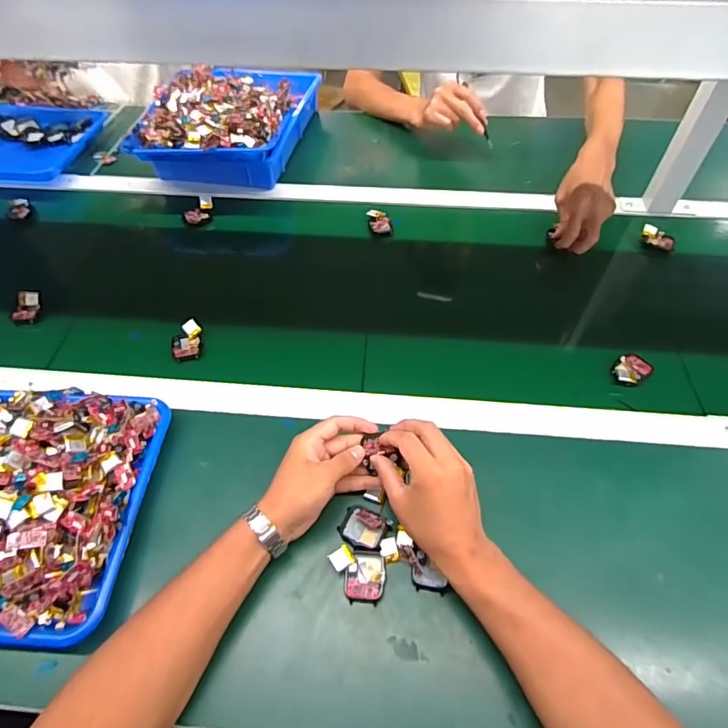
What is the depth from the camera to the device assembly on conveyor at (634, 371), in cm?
61.0
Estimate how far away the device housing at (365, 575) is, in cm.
46.0
